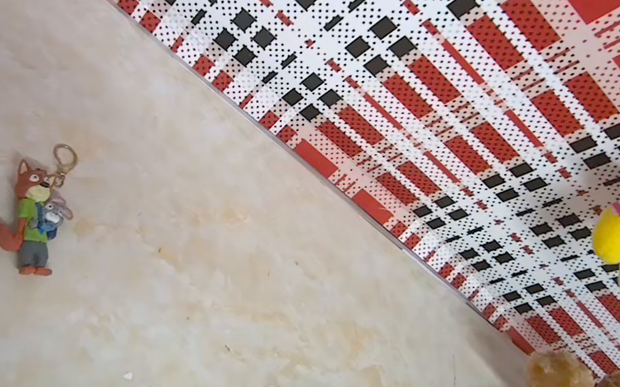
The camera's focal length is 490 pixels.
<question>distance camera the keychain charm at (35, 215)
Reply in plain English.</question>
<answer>The depth is 12.5 inches.</answer>
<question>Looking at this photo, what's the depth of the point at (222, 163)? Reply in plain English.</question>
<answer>Looks like 20.4 inches.</answer>
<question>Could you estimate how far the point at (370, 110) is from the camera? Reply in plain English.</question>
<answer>Somewhere near 24.6 inches.</answer>
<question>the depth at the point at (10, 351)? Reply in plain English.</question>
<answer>The depth is 11.4 inches.</answer>
